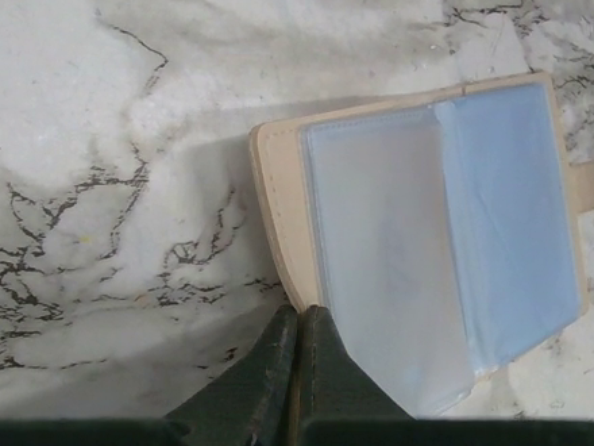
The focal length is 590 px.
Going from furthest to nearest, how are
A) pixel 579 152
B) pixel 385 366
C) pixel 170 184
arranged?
pixel 579 152
pixel 385 366
pixel 170 184

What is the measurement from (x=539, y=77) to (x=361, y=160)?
0.096 meters

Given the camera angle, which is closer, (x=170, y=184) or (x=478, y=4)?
(x=170, y=184)

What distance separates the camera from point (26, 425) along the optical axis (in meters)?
0.035

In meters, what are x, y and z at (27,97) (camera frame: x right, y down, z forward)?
(-0.057, -0.026, 0.128)

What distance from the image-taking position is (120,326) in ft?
0.450

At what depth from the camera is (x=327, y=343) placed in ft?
0.367

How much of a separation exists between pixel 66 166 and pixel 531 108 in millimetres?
161

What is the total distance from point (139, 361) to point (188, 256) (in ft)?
0.091

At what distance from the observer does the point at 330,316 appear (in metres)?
0.133

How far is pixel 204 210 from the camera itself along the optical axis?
0.493 feet

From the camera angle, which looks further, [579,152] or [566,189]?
[579,152]

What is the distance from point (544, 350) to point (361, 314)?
0.113 metres

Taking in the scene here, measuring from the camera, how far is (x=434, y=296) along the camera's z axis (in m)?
0.180

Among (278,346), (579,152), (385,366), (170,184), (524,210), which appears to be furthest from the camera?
(579,152)

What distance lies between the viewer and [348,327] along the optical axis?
0.532 feet

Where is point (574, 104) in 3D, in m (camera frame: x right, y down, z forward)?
(0.123, -0.052, 0.254)

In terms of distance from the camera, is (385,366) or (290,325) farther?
(385,366)

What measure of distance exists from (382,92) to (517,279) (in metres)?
0.081

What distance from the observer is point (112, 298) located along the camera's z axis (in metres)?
0.136

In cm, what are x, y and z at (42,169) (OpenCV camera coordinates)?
(-5.4, -1.1, 12.9)

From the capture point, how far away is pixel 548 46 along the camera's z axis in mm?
243

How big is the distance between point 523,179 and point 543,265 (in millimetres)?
33
